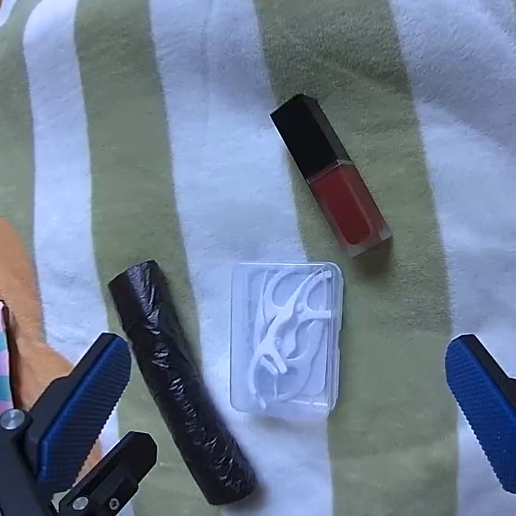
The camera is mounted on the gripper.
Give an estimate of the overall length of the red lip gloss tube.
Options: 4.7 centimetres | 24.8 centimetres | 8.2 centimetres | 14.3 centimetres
8.2 centimetres
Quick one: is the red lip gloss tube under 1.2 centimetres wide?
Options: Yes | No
No
